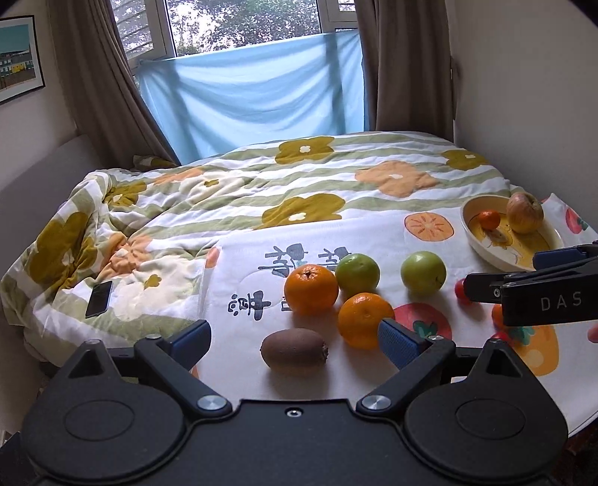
Operator: depth check: the blue sheet at 254,97 vs the brown kiwi at 294,351, which is farther
1: the blue sheet 2: the brown kiwi
Robot: 1
Operator: I'm curious how long the brown kiwi at 294,351 is.
1: 9 cm 2: 6 cm 3: 19 cm 4: 13 cm
Robot: 2
Operator: Please determine how far apart the blue sheet at 254,97 and the dark phone at 99,299 are.
1: 278 cm 2: 131 cm 3: 590 cm 4: 1250 cm
Robot: 2
Operator: Camera distance of the dark phone at 99,299?
1: 64 cm 2: 134 cm
Robot: 1
